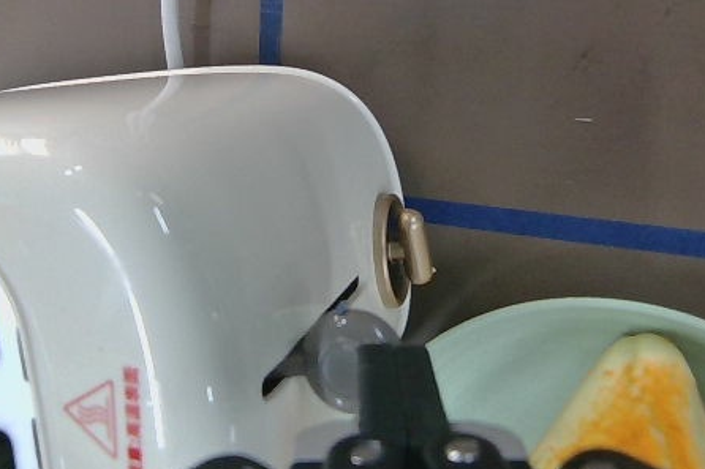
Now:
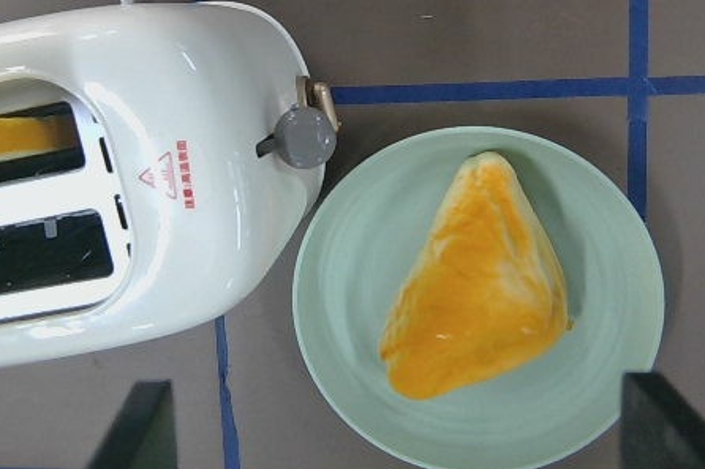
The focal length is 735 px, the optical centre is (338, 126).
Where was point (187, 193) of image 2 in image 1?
[133, 454]
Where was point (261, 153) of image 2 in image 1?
[274, 384]
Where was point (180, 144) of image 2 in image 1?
[130, 373]
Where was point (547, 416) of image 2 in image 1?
out of view
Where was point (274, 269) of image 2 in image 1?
hidden
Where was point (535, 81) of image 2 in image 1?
out of view
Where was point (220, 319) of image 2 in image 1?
out of view
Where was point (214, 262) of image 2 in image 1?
out of view
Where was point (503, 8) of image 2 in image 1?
out of view
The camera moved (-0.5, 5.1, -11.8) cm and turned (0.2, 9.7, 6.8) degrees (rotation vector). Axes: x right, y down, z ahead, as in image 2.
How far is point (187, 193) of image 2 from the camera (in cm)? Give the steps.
In image 1: (133, 454)
Lens distortion: small
With the camera's turn undone = (133, 454) rotated by (-0.2, -9.7, -6.8) degrees = (35, 508)
Shift in y = 508 − 193 = 315 px
Pixels from centre = 508 − 126 = 382 px
Depth = (focal length × move down − pixels from centre × move ahead) ÷ shift = (735 × 5.1 − 382 × (-11.8)) ÷ 315 = (3748.5 − (-4507.6)) ÷ 315 = 8256.1 ÷ 315 = 26.2 cm
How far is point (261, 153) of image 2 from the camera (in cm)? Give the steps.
In image 1: (274, 384)
Lens distortion: small
With the camera's turn undone = (274, 384) rotated by (-0.2, -9.7, -6.8) degrees = (178, 407)
Shift in y = 407 − 153 = 254 px
Pixels from centre = 407 − 126 = 281 px
Depth = (focal length × move down − pixels from centre × move ahead) ÷ shift = (735 × 5.1 − 281 × (-11.8)) ÷ 254 = (3748.5 − (-3315.8)) ÷ 254 = 7064.3 ÷ 254 = 27.8 cm
